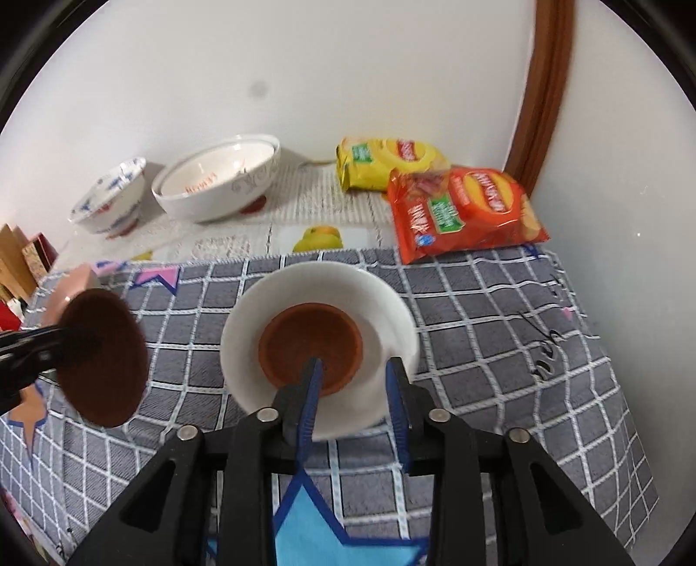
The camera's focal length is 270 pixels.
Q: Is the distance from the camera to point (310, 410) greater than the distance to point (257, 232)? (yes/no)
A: no
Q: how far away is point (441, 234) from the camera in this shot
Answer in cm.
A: The image puts point (441, 234) at a depth of 25.0 centimeters.
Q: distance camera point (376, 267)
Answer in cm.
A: The z-distance from the camera to point (376, 267) is 26.5 centimeters.
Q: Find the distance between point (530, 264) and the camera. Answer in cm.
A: Relative to the camera, point (530, 264) sits at a depth of 28.1 centimeters.
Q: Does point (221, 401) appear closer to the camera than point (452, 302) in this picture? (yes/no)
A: yes
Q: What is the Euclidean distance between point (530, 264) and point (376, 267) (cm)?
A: A string stretched from point (530, 264) to point (376, 267) would measure 20.0 centimeters.
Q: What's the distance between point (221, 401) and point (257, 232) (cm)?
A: The Euclidean distance from point (221, 401) to point (257, 232) measures 19.8 centimeters.
